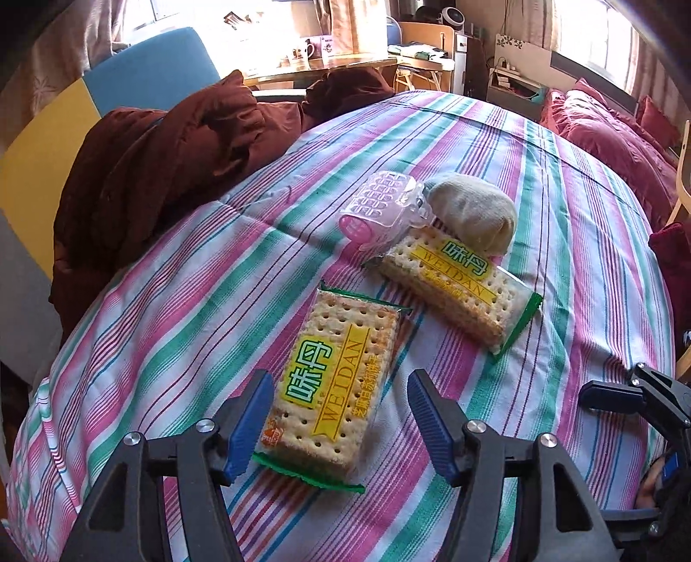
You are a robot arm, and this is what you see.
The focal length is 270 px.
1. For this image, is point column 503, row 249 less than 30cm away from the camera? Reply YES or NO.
YES
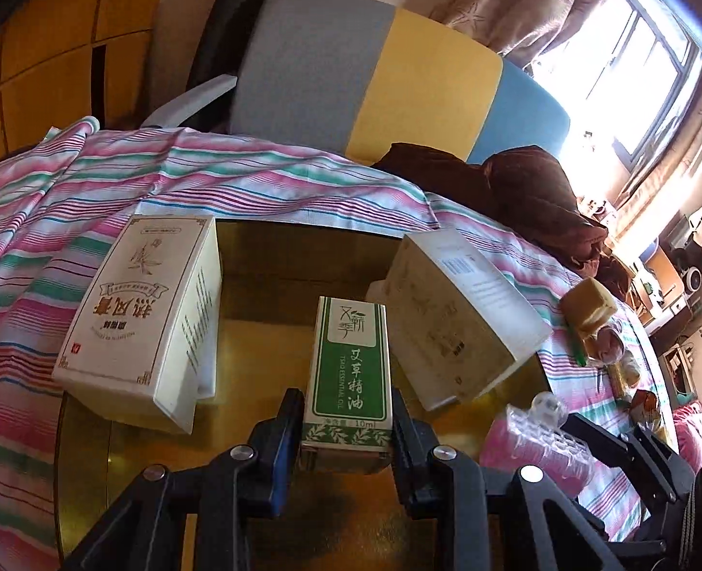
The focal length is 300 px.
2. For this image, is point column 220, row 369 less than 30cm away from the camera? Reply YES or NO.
YES
